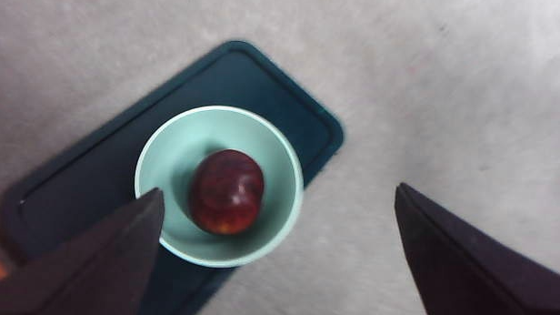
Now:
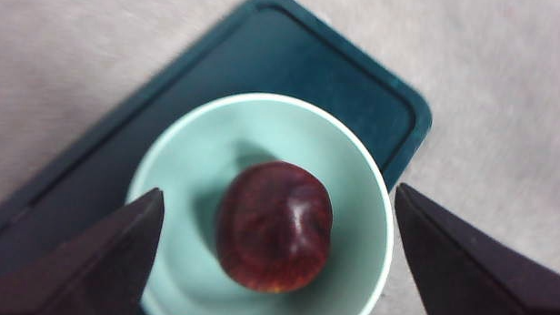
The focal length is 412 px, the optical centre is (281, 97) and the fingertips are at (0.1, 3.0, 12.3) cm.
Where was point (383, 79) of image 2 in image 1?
[313, 108]
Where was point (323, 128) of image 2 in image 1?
[263, 131]
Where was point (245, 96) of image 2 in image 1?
[214, 107]
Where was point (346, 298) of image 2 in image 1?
[267, 236]
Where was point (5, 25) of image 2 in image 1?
[47, 48]
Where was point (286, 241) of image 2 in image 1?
[232, 195]
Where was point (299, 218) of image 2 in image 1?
[241, 182]
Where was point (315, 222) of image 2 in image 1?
[251, 186]
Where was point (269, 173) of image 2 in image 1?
[225, 155]
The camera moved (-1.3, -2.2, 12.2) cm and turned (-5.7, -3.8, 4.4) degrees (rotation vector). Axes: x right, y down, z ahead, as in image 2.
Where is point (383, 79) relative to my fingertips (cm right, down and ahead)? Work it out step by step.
In image 1: (313, 108)
Lens distortion: small
Without the rotation = (313, 108) rotated by (5.7, 3.8, -4.4) degrees = (340, 63)
Disparity in x = 340 - 383 = -43 px
Pixels from centre = 340 - 281 = 59 px
Depth = (focal length × move right - pixels from centre × move ahead) / disparity = (412 × (-1.3) - 59 × 12.2) / (-43) = (-535.6 - 719.8) / (-43) = -1255.4 / (-43) = 29.2 cm
Right of the camera = (x - centre x) × depth / focal length = (383 - 281) × 29.2 / 412 = 7.2 cm
Down from the camera = (y - centre y) × depth / focal length = (79 - 97) × 29.2 / 412 = -1.3 cm
From the fingertips = (right, down, depth) - fingertips = (7.2, -1.3, 29.2) - (0.1, 3.0, 12.3) = (7.1, -4.3, 16.9) cm
Between the fingers? no
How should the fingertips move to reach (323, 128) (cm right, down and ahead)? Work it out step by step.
In image 1: (263, 131)
Lens distortion: small
Without the rotation = (263, 131) rotated by (5.7, 3.8, -4.4) degrees = (291, 90)
Disparity in y = 90 - 128 = -38 px
Pixels from centre = 90 - 97 = -7 px
Depth = (focal length × move down - pixels from centre × move ahead) / disparity = (412 × (-2.2) - (-7) × 12.2) / (-38) = (-906.4 - (-85.4)) / (-38) = -821 / (-38) = 21.6 cm
Right of the camera = (x - centre x) × depth / focal length = (323 - 281) × 21.6 / 412 = 2.2 cm
Down from the camera = (y - centre y) × depth / focal length = (128 - 97) × 21.6 / 412 = 1.6 cm
From the fingertips = (right, down, depth) - fingertips = (2.2, 1.6, 21.6) - (0.1, 3.0, 12.3) = (2.1, -1.4, 9.3) cm
Between the fingers? no
